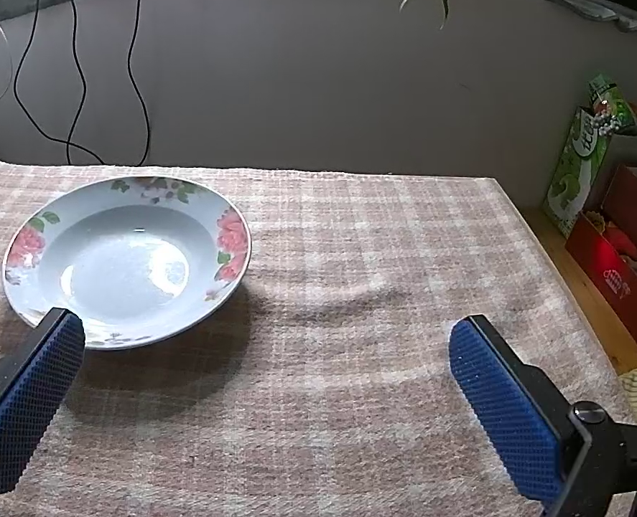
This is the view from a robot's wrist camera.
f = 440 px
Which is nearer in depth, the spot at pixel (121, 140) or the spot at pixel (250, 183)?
the spot at pixel (250, 183)
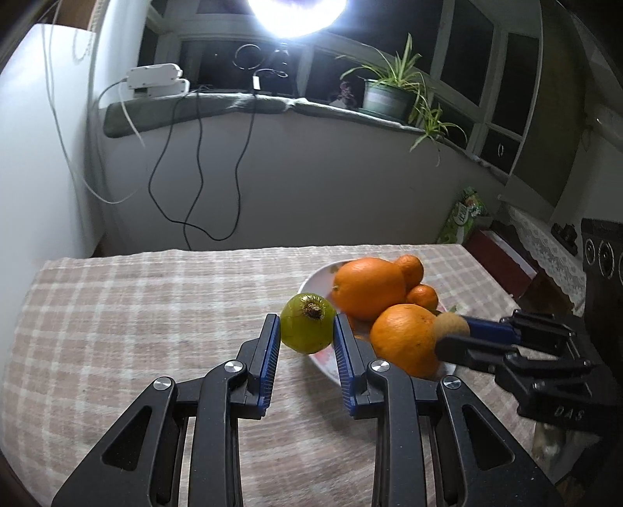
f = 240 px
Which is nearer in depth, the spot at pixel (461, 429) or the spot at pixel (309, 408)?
the spot at pixel (461, 429)
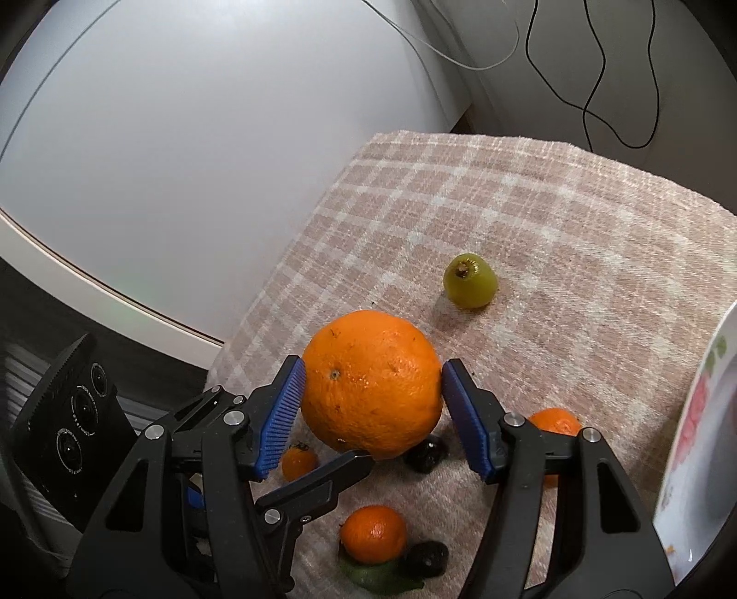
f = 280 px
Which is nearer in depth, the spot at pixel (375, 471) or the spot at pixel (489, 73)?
the spot at pixel (375, 471)
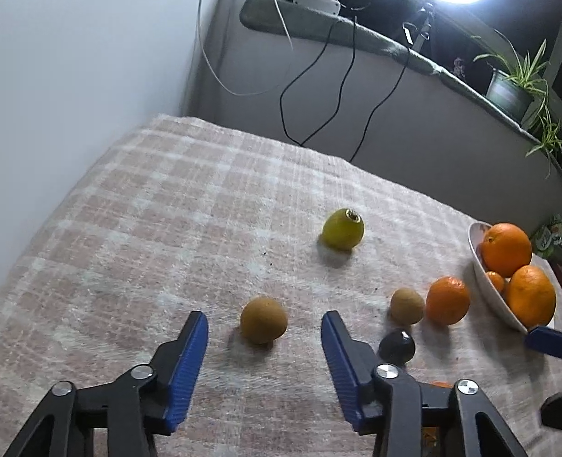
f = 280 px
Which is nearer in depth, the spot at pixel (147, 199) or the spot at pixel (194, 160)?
the spot at pixel (147, 199)
